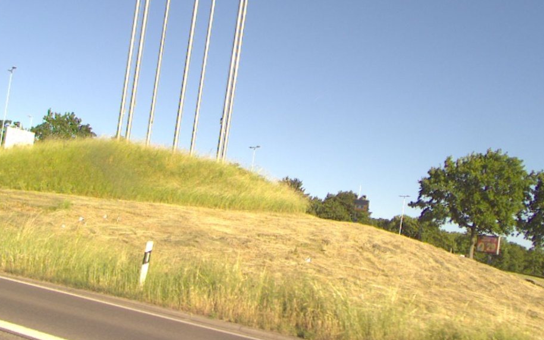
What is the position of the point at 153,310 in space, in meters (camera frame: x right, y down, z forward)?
(-2.18, 2.48, 10.49)

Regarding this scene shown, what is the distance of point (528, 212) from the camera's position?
71.0 metres

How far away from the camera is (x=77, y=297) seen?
1070 cm

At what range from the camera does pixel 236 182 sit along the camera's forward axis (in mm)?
35262

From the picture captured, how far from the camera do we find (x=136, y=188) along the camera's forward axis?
29.7 metres

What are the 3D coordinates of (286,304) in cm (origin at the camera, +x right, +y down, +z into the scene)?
(27, 236, 1055)

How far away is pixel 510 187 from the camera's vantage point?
6690 cm

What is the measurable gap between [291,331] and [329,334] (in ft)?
2.15

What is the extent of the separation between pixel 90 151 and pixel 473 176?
4599 centimetres

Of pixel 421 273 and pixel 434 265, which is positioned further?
pixel 434 265

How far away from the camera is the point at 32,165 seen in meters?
32.2

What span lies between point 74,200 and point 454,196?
57.9 meters

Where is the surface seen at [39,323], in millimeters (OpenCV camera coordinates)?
(-3098, 1945, 7488)

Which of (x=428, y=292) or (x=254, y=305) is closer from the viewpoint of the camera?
(x=254, y=305)

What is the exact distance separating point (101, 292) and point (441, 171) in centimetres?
6250

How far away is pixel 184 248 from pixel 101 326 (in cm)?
1109

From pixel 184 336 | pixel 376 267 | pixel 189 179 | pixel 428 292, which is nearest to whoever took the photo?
pixel 184 336

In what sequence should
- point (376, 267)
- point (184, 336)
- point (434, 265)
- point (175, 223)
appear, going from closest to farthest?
point (184, 336)
point (376, 267)
point (175, 223)
point (434, 265)

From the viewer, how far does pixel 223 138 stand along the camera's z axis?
41220mm

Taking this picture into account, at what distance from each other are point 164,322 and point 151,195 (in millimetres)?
20807

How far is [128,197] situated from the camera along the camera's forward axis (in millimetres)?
29334

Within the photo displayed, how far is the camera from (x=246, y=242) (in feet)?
69.3

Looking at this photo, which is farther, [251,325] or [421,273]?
[421,273]
